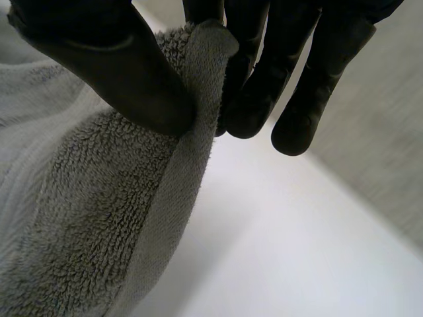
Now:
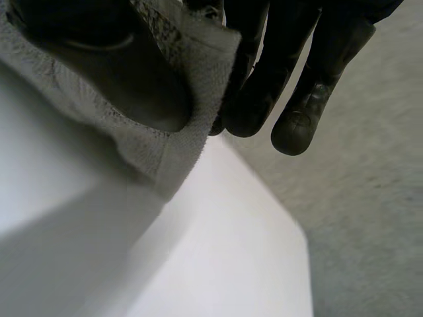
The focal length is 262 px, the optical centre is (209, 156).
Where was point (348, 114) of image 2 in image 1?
out of view
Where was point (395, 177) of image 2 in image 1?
out of view
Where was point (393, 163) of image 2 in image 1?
out of view
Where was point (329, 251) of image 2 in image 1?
out of view
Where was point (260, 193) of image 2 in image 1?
[372, 228]
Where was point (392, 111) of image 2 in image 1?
out of view
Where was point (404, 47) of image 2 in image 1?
out of view
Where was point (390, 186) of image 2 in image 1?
out of view
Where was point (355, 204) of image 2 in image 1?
out of view
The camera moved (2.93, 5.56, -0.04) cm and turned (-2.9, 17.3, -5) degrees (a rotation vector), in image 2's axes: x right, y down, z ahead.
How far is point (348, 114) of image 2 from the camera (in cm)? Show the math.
Same point in image 1: out of view, so can't triangulate
Estimated depth ≈ 59.2 cm
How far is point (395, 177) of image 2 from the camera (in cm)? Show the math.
Same point in image 1: out of view, so can't triangulate
Estimated depth ≈ 59.5 cm
